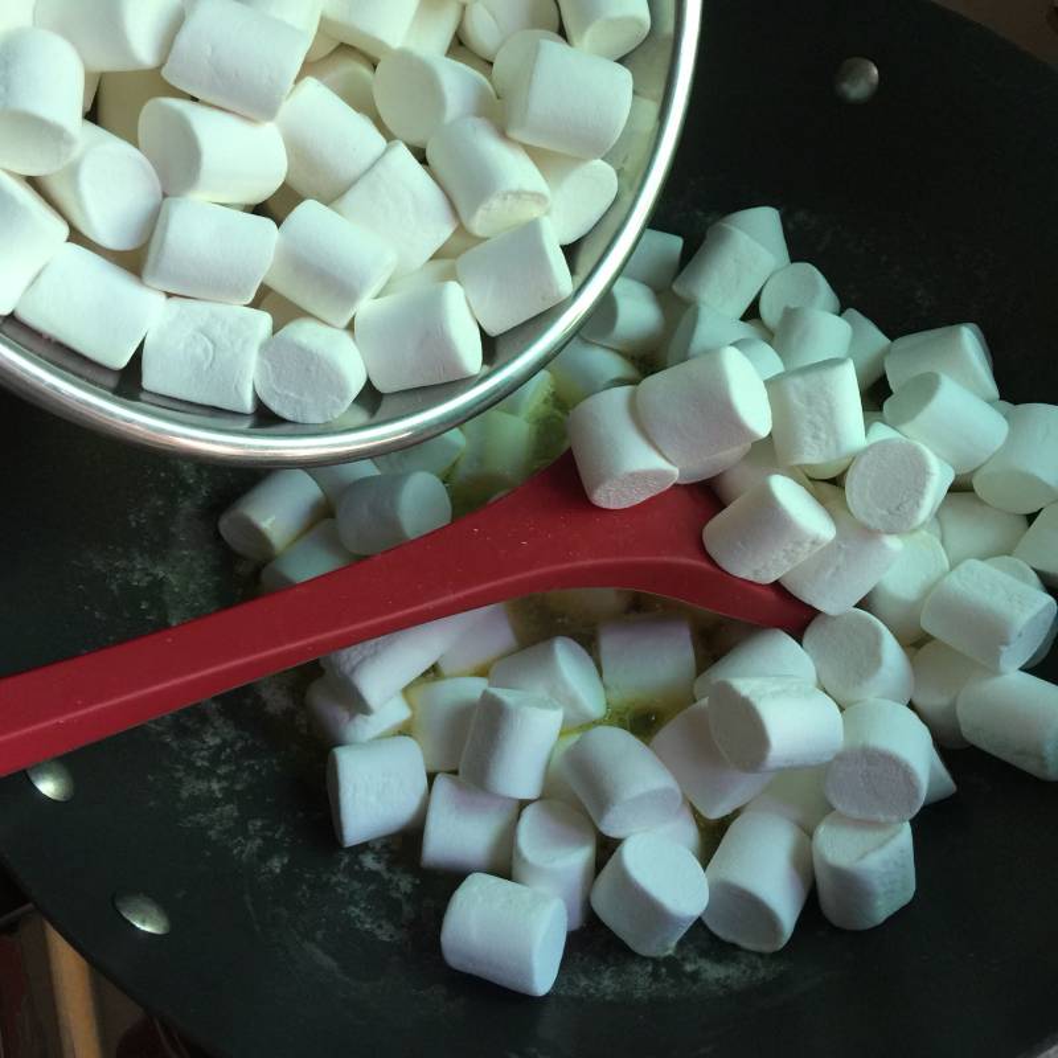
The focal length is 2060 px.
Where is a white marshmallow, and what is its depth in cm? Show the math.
Pixel: (90, 306)
Edges: (31, 283), (148, 328)
Size in pixels = √((148 - 31)² + (328 - 283)²) = 125 px
Actual size ≈ 2.7 cm
Depth = focal length × actual size / size in pixels = 2060 × 2.7 / 125 = 44.5 cm
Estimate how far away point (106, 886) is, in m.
0.478
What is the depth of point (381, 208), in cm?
46.4
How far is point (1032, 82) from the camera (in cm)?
53.7
